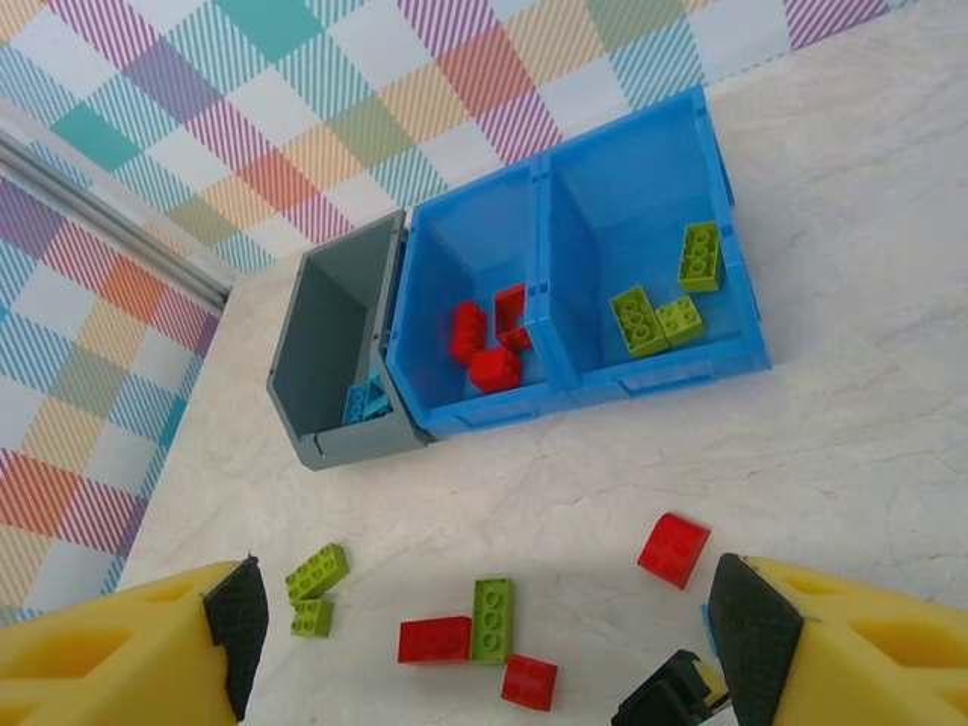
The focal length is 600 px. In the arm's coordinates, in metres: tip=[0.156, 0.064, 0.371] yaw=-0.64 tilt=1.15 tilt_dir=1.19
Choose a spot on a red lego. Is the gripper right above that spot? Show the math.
Red lego: at (672, 548)
Going straight down, the gripper lands: below the picture
Gap right in the picture ≈ -0.043 m
Gap up in the picture ≈ 0.114 m
Picture right, in the arm's axes = (cos(yaw), sin(yaw)) = (cos(-0.64), sin(-0.64)) = (0.802, -0.597)
Picture up, in the arm's axes = (-sin(yaw), cos(yaw)) = (0.597, 0.802)
Move = gap right * picture right + gap up * picture up = -0.043 * (0.802, -0.597) + 0.114 * (0.597, 0.802) = (0.034, 0.117) m
Target = tip + move = (0.156, 0.064) + (0.034, 0.117) = (0.190, 0.181) m
Length of the move = sqrt(0.034^2 + 0.117^2) = 0.122 m
Lined up (within 0.02 m)? 0.122 >= 0.02, so no
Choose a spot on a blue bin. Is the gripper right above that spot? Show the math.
Blue bin: at (605, 386)
Going straight down, the gripper lands: below the picture
Gap right in the picture ≈ -0.063 m
Gap up in the picture ≈ 0.239 m
Picture right, in the arm's axes = (cos(yaw), sin(yaw)) = (cos(-0.64), sin(-0.64)) = (0.802, -0.597)
Picture up, in the arm's axes = (-sin(yaw), cos(yaw)) = (0.597, 0.802)
Move = gap right * picture right + gap up * picture up = -0.063 * (0.802, -0.597) + 0.239 * (0.597, 0.802) = (0.092, 0.229) m
Target = tip + move = (0.156, 0.064) + (0.092, 0.229) = (0.248, 0.293) m
Length of the move = sqrt(0.092^2 + 0.229^2) = 0.247 m
Lined up (within 0.02 m)? 0.247 >= 0.02, so no
